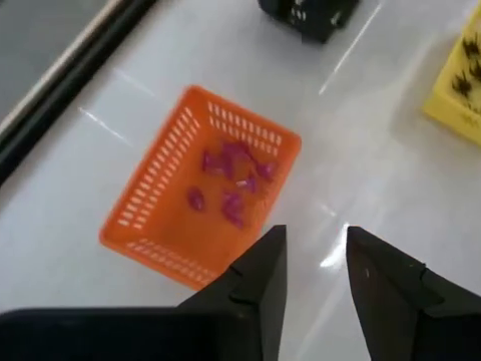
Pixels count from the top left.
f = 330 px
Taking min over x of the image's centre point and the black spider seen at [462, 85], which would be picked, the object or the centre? The centre
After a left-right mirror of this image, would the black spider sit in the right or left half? Left
